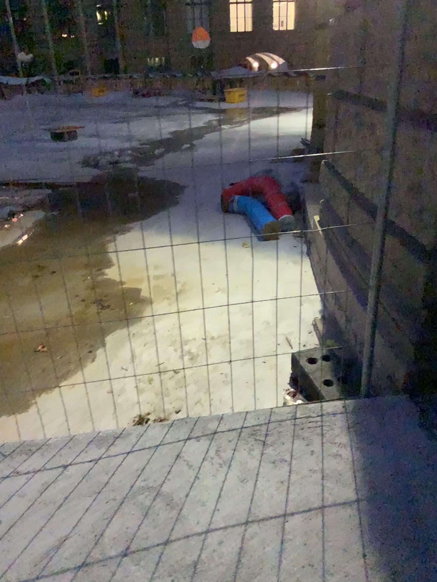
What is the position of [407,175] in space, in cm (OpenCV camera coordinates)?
(85, -49, 217)

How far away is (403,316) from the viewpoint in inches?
89.1

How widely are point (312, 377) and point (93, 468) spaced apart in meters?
1.13

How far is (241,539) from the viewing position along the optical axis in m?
1.57

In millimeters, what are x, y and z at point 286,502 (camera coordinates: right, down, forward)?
(240, 755, 1675)

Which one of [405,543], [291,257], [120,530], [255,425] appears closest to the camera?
[405,543]

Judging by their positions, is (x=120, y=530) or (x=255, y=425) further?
(x=255, y=425)

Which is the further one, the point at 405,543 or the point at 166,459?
the point at 166,459

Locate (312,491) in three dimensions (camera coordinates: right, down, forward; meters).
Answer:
(0.33, 0.73, 1.71)

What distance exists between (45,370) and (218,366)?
3.61 feet

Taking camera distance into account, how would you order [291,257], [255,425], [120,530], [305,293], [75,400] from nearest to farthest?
[120,530] < [255,425] < [75,400] < [305,293] < [291,257]

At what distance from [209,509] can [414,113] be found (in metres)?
1.78

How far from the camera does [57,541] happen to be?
161cm

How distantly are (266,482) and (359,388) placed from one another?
95 cm

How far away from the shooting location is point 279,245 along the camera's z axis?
15.2 ft

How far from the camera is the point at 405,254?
2.24 metres

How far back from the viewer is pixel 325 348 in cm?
266

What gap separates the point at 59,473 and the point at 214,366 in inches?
43.3

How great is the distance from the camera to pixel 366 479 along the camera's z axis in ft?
5.71

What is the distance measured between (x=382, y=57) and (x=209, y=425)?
6.25 feet

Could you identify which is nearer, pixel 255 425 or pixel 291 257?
pixel 255 425

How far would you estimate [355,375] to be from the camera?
2662 mm

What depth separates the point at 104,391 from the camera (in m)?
2.62
